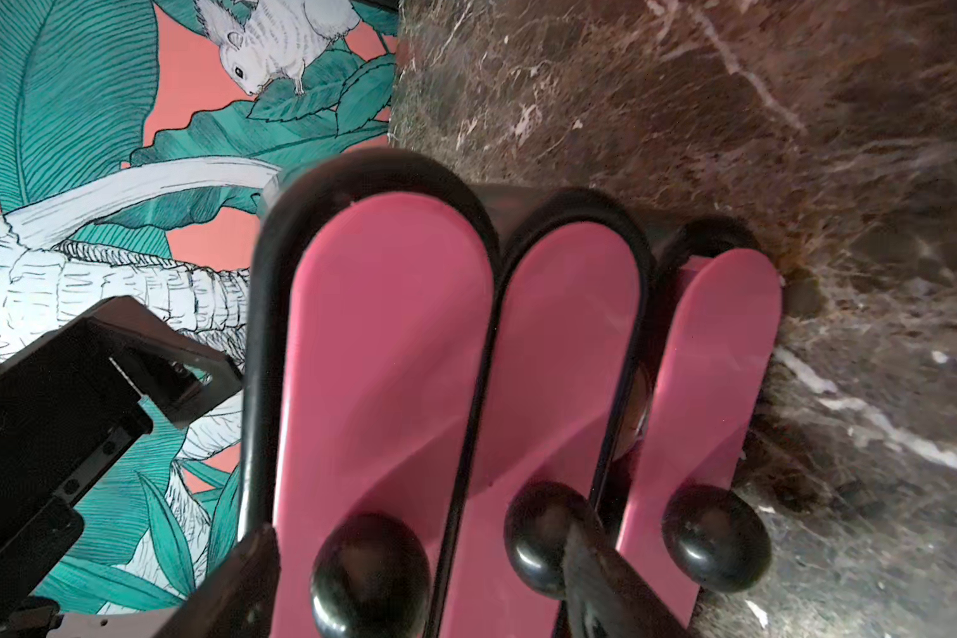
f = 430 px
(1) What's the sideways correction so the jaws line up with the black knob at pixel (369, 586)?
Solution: 12 millimeters to the left
